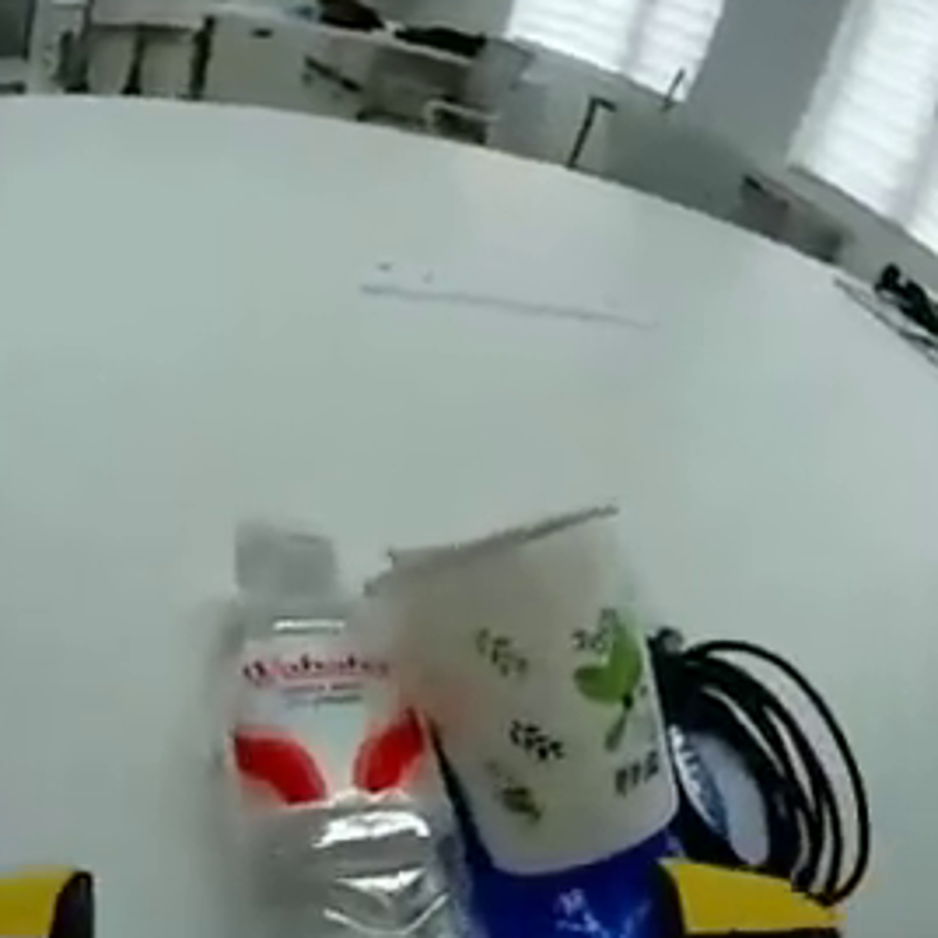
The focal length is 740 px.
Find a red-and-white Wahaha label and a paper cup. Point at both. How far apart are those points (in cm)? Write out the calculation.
Red-and-white Wahaha label: pixel (323, 729), depth ≈ 16.9 cm
Paper cup: pixel (519, 635), depth ≈ 16.3 cm
Offset across the image ≈ 5.0 cm
Depth offset = 16.9 - 16.3 = 0.6 cm
Straight-line distance = sqrt(offset across the image^2 + depth offset^2) = sqrt(5.0^2 + 0.6^2) = 5.0 cm
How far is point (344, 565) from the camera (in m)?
0.29
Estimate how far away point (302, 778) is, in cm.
16.2
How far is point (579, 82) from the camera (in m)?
3.38
